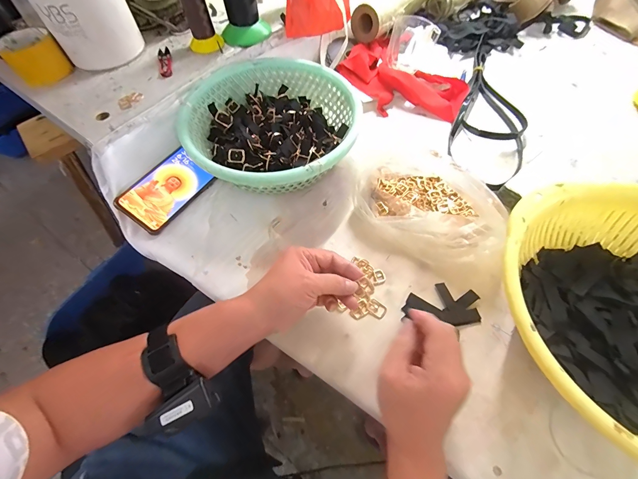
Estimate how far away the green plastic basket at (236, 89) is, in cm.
49.4
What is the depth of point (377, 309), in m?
0.380
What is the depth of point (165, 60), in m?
0.526
